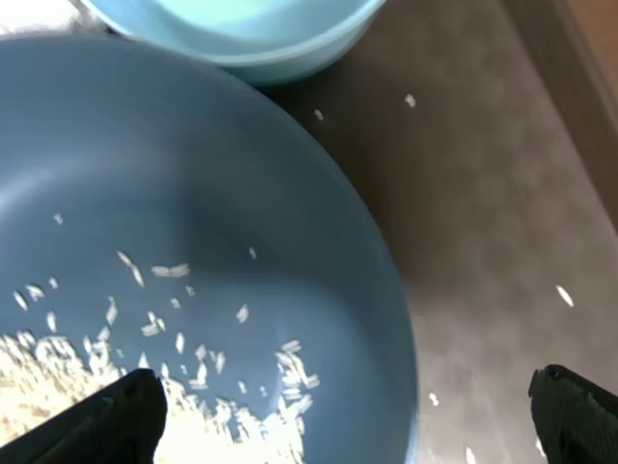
The light-blue bowl seen at (270,33) left of the hand? Reply YES or NO. YES
Would moving the dark-blue bowl seen at (90,128) left or right bring it to the horizontal centre of the image? right
Within the camera frame, is the dark-blue bowl seen at (90,128) situated up or down from the light-blue bowl seen at (270,33)? down
